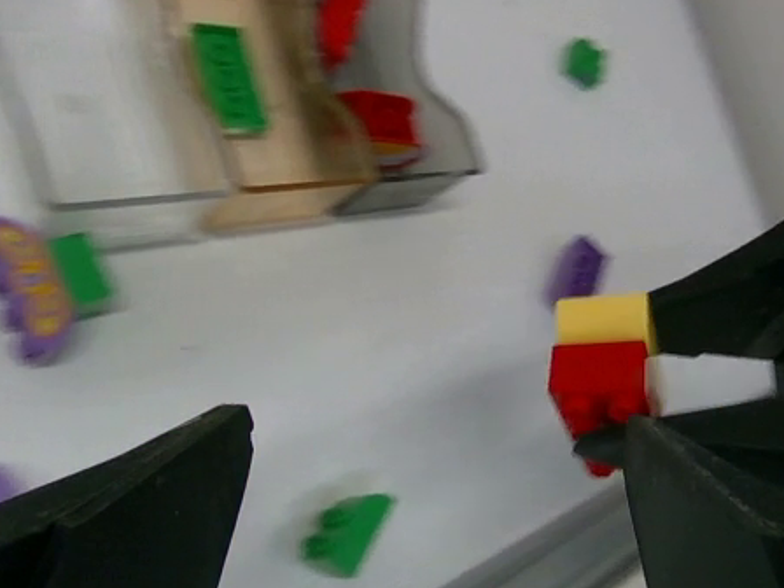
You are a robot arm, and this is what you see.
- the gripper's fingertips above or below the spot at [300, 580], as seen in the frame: Above
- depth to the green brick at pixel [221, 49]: 0.391 meters
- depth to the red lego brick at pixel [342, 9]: 0.422 meters
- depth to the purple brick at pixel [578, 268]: 0.520 meters
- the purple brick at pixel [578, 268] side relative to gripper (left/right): Right
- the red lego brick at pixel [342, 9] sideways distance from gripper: Left 0.070 meters
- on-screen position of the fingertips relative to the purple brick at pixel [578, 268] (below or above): Below
